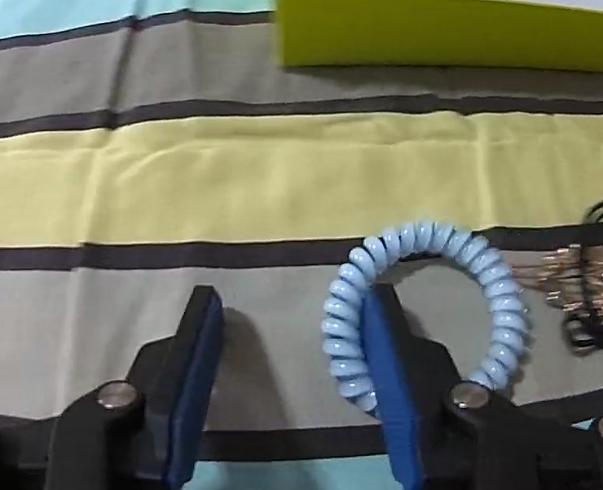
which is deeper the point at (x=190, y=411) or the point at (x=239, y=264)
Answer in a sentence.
Of the point at (x=190, y=411) and the point at (x=239, y=264), the one with the larger depth is the point at (x=239, y=264).
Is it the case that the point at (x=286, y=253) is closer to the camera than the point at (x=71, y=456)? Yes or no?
No.
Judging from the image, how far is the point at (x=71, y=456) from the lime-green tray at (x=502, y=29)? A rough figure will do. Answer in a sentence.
In the real scene, the point at (x=71, y=456) and the lime-green tray at (x=502, y=29) are separated by 7 inches, point to point.
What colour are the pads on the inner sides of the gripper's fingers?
Dark blue
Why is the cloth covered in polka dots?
It isn't; it has stripes.
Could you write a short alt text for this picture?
A robot gripper reaches over a striped cloth, with a coiled ring looped around one of its fingers.
